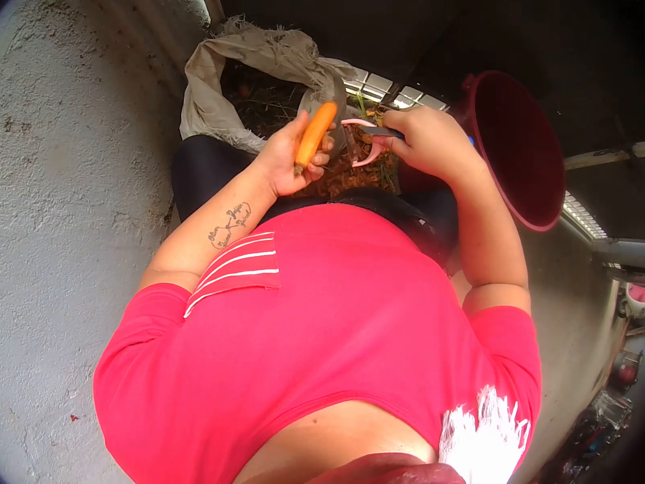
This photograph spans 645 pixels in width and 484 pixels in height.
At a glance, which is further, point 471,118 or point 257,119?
point 257,119

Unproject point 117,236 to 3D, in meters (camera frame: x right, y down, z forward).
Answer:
(-0.580, -0.016, 0.528)

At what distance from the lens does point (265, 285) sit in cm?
21.4

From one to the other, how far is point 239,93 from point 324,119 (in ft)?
1.67

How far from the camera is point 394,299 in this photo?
222mm

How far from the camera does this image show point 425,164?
265 millimetres

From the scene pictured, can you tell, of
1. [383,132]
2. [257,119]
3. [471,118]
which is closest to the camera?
[383,132]

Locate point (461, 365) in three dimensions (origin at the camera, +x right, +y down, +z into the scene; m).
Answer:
(0.125, 0.108, 0.174)

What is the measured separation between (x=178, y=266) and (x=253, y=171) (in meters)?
0.17

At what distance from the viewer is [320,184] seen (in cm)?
85.4

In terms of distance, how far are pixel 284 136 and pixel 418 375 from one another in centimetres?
30.7

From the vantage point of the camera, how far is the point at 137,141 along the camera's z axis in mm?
527

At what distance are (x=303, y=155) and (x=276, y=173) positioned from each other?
0.151 feet

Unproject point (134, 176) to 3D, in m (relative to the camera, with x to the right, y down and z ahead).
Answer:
(-0.550, -0.196, 0.558)

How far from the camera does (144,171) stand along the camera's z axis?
1.973ft

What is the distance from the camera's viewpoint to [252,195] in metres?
0.32

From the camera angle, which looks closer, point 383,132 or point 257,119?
point 383,132

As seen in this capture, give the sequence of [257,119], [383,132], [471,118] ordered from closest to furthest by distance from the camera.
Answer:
[383,132], [471,118], [257,119]

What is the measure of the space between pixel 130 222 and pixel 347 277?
0.70m

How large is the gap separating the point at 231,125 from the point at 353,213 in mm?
380

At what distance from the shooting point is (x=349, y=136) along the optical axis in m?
0.31

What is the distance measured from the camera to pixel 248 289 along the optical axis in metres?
0.21
